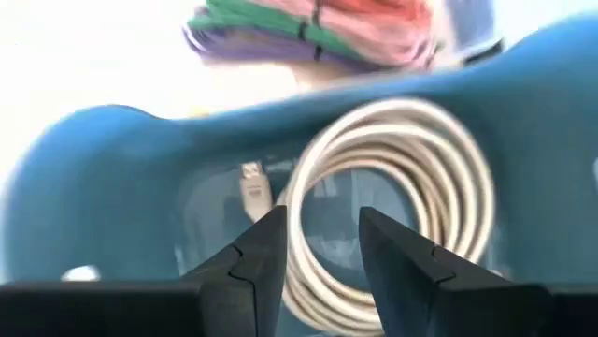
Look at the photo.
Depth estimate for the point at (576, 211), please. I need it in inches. 7.4 inches
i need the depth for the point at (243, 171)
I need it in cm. 21.6 centimeters
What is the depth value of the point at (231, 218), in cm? 21.9 centimeters
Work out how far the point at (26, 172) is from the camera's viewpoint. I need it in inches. 4.0 inches
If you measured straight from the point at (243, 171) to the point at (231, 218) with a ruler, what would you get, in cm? 3.5 centimeters
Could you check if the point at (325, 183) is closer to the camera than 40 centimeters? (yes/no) yes
